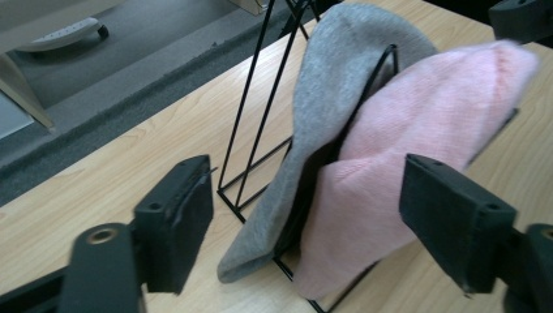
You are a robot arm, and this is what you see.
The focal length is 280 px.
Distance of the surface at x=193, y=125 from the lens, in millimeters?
360

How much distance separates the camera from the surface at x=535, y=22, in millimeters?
127

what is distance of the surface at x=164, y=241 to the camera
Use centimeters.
6.6

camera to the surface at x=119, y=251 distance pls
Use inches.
2.3

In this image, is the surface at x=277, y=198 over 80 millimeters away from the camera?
yes

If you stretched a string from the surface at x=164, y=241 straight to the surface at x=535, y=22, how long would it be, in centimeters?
17.5

